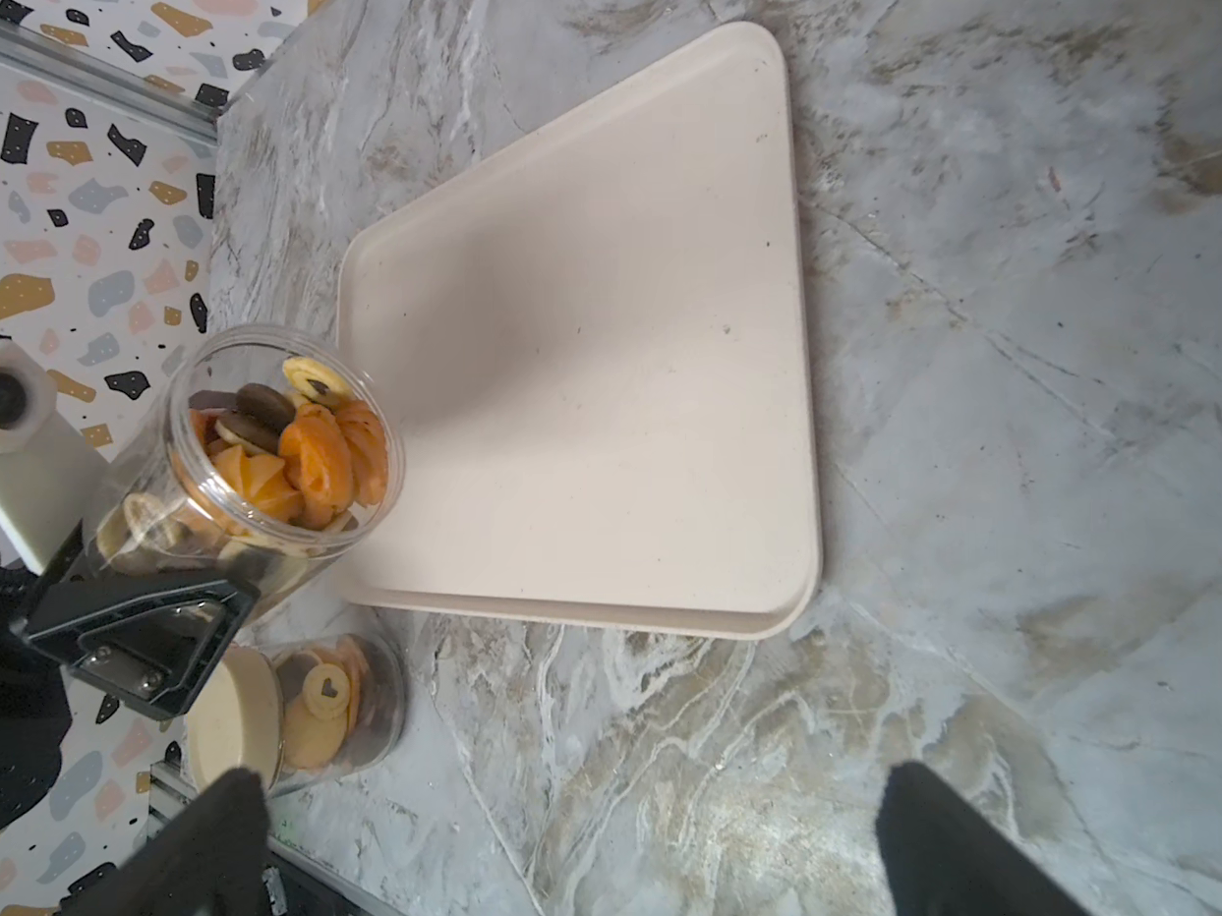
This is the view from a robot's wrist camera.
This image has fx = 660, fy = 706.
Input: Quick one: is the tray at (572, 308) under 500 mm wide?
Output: yes
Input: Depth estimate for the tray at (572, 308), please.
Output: 37.5 cm
